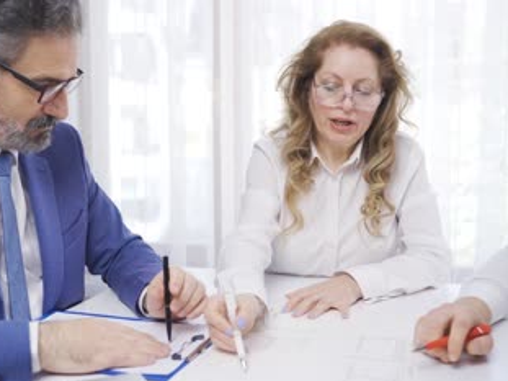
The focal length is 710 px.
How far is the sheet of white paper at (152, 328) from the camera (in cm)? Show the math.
Edge pixels: (42, 320), (205, 329)
True size ≈ 27.4 cm
Size in the image = sqrt((205 - 42)^2 + (329 - 320)^2) = 163 px
Depth = focal length * true size / size in the image = 710 * 27.4 / 163 = 119.3 cm
